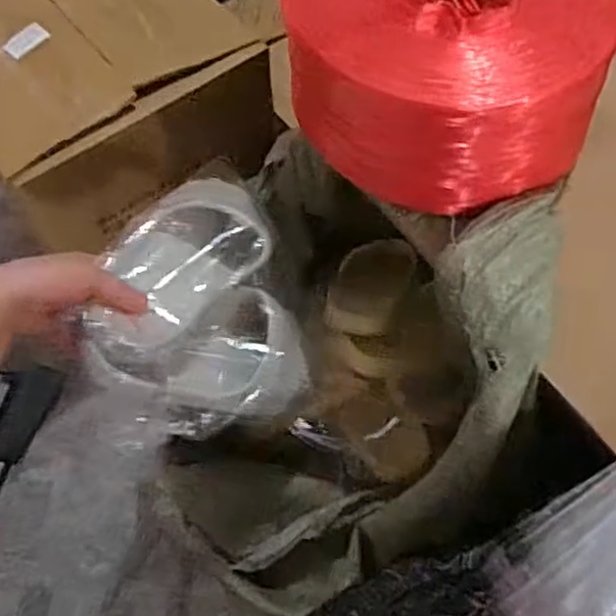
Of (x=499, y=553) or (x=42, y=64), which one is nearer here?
(x=499, y=553)

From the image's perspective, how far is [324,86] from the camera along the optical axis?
0.559 meters

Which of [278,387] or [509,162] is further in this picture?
[278,387]

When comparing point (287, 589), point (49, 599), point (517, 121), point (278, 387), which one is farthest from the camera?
point (49, 599)

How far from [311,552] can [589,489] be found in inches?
17.15

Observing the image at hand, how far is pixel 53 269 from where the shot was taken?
49.8 cm

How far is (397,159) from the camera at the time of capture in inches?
23.46

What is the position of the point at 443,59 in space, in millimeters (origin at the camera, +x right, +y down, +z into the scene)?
(104, -190, 517)

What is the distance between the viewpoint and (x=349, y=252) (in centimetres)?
80.9

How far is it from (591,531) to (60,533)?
918mm

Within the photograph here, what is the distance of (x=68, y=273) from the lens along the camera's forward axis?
0.506 m

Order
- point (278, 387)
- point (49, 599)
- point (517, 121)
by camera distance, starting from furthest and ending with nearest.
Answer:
point (49, 599) > point (278, 387) > point (517, 121)

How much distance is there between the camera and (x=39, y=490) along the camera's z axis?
3.699ft

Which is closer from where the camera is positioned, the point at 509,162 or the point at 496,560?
the point at 496,560

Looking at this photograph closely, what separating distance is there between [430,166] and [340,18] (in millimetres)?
146

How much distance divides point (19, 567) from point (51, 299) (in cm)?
78.8

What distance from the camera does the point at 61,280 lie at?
0.501 metres

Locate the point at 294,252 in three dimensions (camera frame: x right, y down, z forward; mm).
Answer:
(-15, -64, 793)

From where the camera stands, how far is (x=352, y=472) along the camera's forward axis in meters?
0.822

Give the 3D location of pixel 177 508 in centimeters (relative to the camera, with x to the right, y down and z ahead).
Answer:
(-16.2, 24.7, 85.7)

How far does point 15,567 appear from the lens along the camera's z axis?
1.103 meters

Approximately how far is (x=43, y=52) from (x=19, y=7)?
0.095m

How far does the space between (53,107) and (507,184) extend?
630 millimetres
